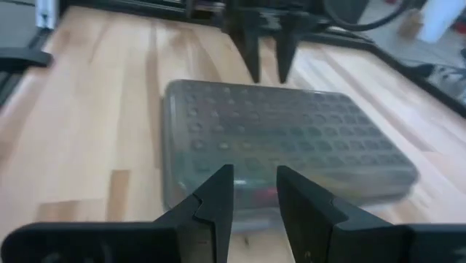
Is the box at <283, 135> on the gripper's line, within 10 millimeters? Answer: No
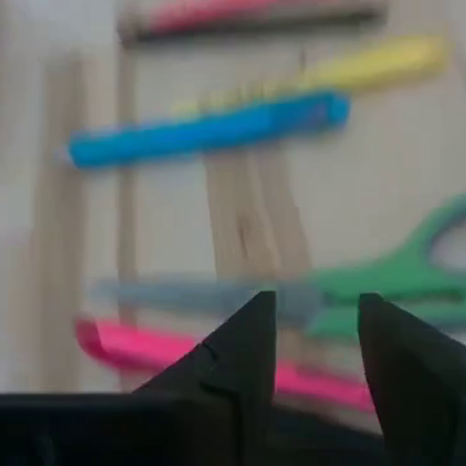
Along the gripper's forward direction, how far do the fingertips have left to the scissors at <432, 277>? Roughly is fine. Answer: The fingertips would come level with the scissors at <432, 277> after a forward move of 42 millimeters.
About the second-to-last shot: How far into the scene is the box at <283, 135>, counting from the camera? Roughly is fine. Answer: Seen from the camera, the box at <283, 135> lies at a depth of 189 millimeters.
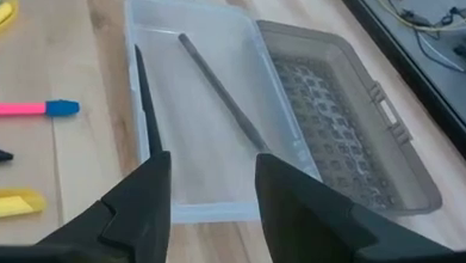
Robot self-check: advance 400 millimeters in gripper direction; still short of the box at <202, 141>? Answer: No
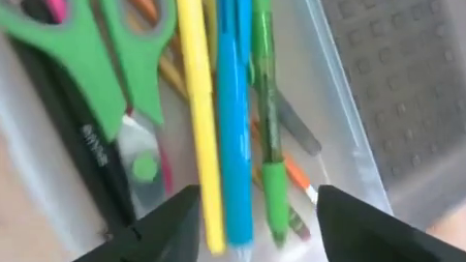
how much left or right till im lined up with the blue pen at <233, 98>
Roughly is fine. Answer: To line the gripper up with the blue pen at <233, 98>, it needs to move 9 millimeters to the left.
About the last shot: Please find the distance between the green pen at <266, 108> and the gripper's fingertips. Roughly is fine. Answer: The separation between the fingertips and the green pen at <266, 108> measures 59 millimeters.
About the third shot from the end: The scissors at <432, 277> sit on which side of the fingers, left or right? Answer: With the gripper as reference, the scissors at <432, 277> sit to the right.
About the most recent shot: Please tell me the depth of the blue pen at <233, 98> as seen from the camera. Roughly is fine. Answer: Along the camera's viewing axis, the blue pen at <233, 98> is 150 millimeters out.
